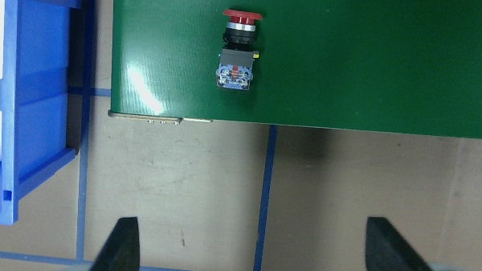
Q: How far does the hand have to reach forward to get level with the red cap located at (238, 17) (centimetres)?
A: 23.6 cm from the fingertips.
Q: how far left-right is the red cap located at (238, 17) relative to the hand
Measure in centimetres.
A: 0.3 cm left.
Q: What vertical offset, in the gripper frame, lies between the red cap located at (238, 17) and the gripper's approach axis (centimetres)?
A: That's 10.7 cm up, gripper frame.
